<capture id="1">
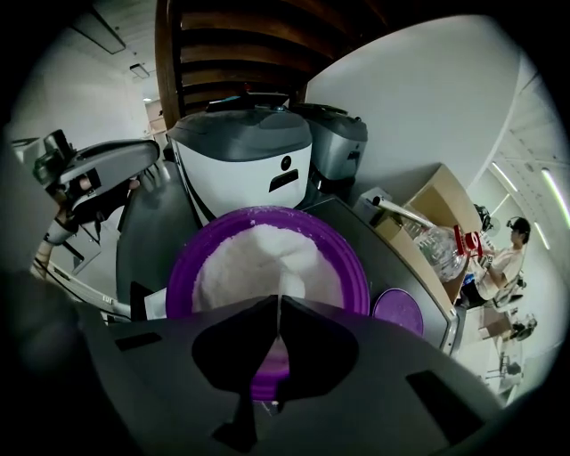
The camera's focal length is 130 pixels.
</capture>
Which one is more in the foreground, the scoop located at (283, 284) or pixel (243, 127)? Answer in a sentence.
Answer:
That would be the scoop located at (283, 284).
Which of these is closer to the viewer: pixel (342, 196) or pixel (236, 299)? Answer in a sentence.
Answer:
Pixel (236, 299) sits closer.
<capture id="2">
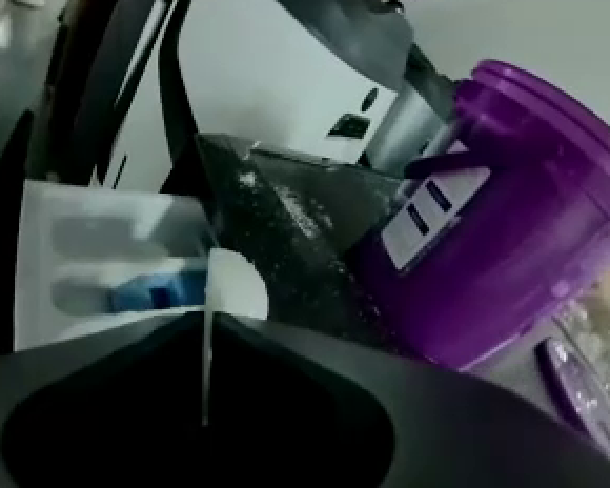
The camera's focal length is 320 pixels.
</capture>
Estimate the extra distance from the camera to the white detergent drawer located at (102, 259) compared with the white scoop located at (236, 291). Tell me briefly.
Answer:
4.8 cm farther.
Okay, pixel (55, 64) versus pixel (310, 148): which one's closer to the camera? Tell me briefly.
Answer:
Closer: pixel (310, 148)
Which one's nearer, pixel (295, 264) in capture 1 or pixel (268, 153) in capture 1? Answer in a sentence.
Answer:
Pixel (295, 264) in capture 1 is closest.
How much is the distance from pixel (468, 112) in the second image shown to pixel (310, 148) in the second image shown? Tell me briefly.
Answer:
About 38.3 cm, straight-line.
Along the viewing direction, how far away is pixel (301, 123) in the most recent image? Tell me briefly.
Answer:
Maybe 49.1 cm.
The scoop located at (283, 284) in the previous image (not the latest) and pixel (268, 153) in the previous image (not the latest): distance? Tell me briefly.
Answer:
Looks like 37.2 cm.
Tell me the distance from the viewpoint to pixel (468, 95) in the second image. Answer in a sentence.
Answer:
It's roughly 18.7 cm from the lens.
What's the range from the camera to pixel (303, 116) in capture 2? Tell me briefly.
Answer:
48.3 cm from the camera.
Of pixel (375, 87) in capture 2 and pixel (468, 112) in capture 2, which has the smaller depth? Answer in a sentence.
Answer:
The closer one is pixel (468, 112) in capture 2.
